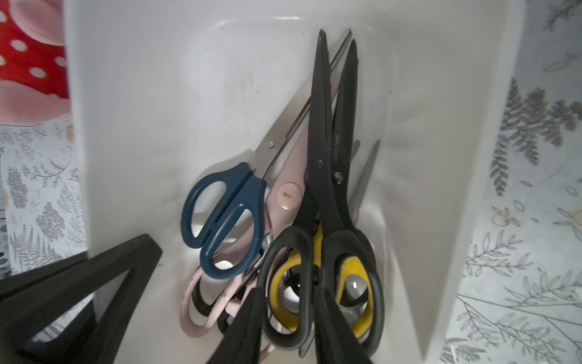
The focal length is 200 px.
Query: Find the dark blue scissors and give the pixel.
Result: 245,196
Query: Point to the yellow-and-black scissors.
Result: 352,264
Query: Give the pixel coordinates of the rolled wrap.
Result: No rolled wrap visible
Query: fingertips—the pinkish scissors distance (inches)? No need to be exact. Say it as you would aloud.
Result: Two inches
